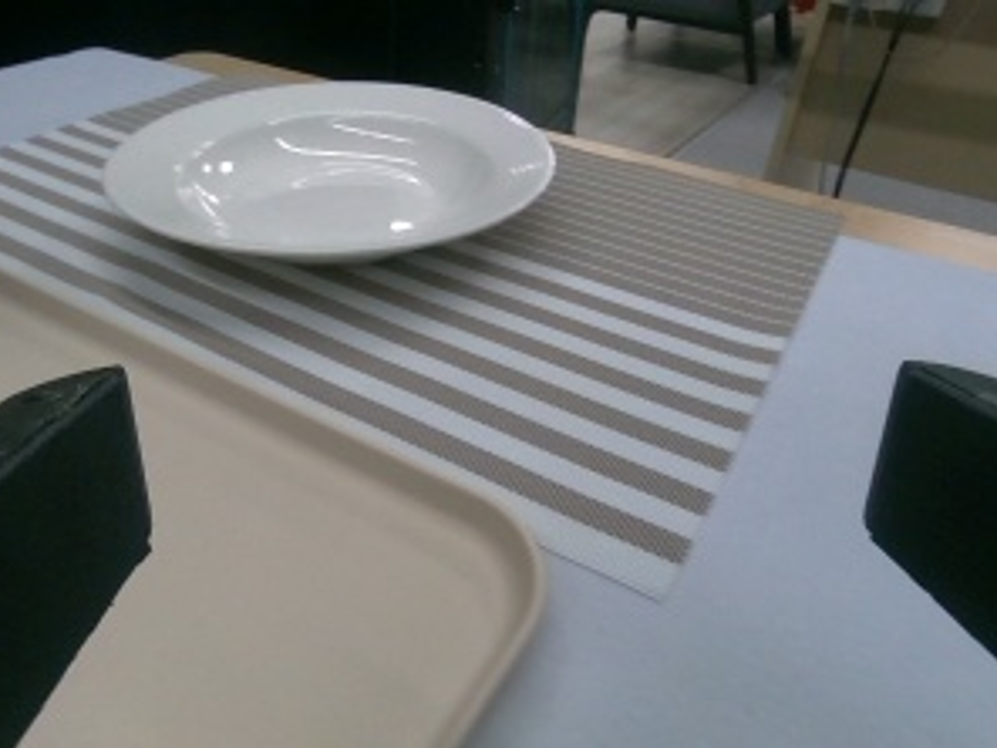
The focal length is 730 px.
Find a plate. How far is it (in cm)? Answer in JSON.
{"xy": [321, 173], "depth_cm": 40.4}
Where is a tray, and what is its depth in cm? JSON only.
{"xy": [294, 665], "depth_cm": 18.2}
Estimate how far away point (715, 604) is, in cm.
20.3
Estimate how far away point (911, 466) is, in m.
0.075
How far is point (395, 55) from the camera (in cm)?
143.9
